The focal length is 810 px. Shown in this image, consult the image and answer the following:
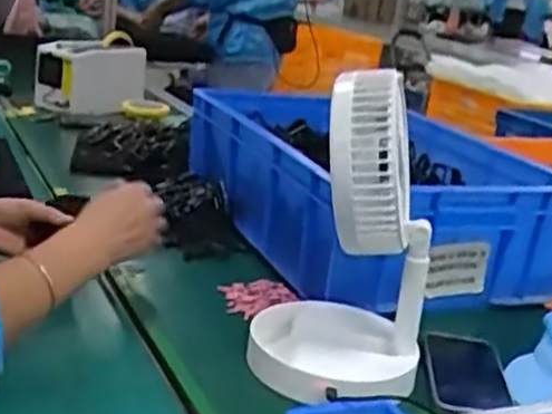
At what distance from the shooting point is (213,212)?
3.744ft

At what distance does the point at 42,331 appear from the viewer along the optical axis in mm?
780

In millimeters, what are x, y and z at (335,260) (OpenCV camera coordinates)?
(65, 59, 884)

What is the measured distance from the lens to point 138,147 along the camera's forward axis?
55.24 inches

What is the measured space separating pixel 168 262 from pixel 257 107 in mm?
516

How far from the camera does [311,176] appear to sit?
92.2 cm

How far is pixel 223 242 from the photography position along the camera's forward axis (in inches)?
41.75

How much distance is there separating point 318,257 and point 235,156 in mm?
301

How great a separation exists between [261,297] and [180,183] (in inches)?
12.30

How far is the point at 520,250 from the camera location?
972mm

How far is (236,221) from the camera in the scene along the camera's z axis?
1.144 metres

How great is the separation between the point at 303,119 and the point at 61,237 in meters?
0.627

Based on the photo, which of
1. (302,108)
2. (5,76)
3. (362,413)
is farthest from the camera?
(5,76)

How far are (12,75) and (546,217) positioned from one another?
124.1 cm

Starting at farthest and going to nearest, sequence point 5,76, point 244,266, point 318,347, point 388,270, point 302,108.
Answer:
point 5,76 > point 302,108 > point 244,266 > point 388,270 > point 318,347

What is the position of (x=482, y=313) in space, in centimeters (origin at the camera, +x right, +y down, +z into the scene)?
(24.8, 12.8, 98.0)

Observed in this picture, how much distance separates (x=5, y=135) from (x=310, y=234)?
2.294 ft

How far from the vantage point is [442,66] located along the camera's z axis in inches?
109.16

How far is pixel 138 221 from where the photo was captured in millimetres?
848

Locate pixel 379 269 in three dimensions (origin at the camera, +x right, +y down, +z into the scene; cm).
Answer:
(11.5, 6.9, 89.8)

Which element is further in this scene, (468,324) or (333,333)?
(468,324)

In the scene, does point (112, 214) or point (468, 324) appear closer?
point (112, 214)
